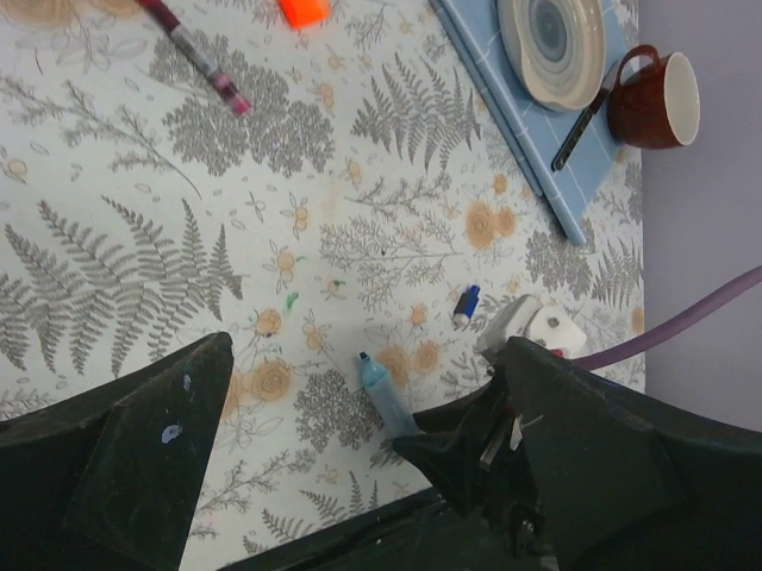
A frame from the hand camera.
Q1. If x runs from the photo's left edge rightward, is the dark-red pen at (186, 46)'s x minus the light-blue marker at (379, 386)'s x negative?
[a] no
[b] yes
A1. [b]

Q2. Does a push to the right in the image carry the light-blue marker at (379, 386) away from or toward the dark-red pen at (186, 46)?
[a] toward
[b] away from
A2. [b]

